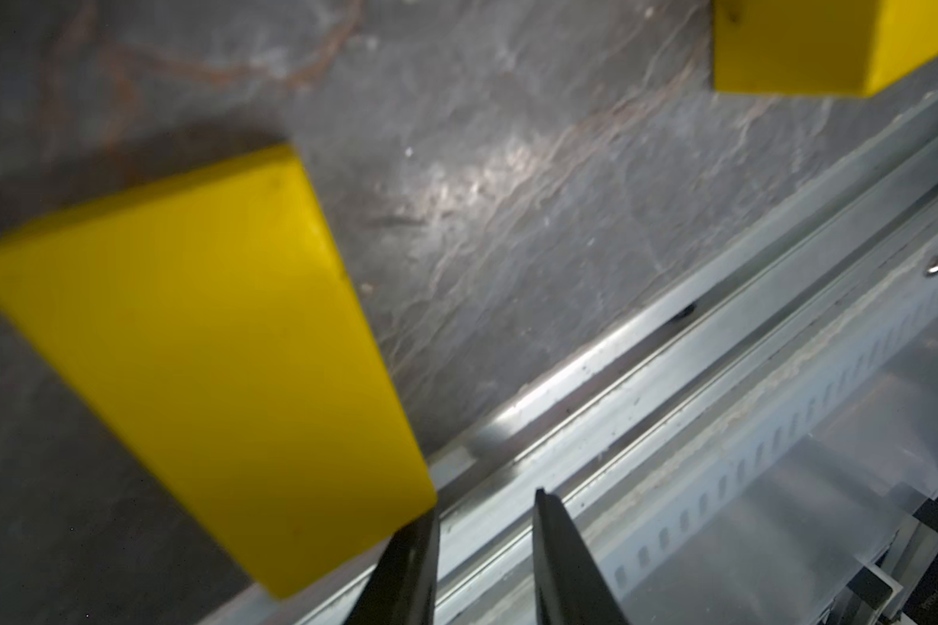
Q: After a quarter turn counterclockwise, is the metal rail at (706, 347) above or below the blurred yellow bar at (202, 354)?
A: Above.
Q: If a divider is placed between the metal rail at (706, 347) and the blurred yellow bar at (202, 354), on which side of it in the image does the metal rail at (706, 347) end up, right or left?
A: Right.
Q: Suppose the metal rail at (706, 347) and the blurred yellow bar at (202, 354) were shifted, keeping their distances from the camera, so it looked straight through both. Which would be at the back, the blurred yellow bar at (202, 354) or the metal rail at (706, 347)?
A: The metal rail.
